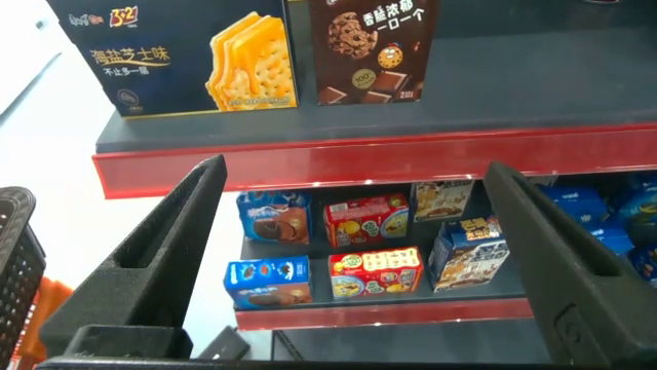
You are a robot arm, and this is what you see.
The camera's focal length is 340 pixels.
<question>How much length does the cracker box at x=380, y=271 have in centimetres?</question>
<answer>13.8 cm.</answer>
<question>which one closer to camera, the cracker box at x=380, y=271 or the brown cookie box at x=373, y=34?</question>
<answer>The brown cookie box.</answer>
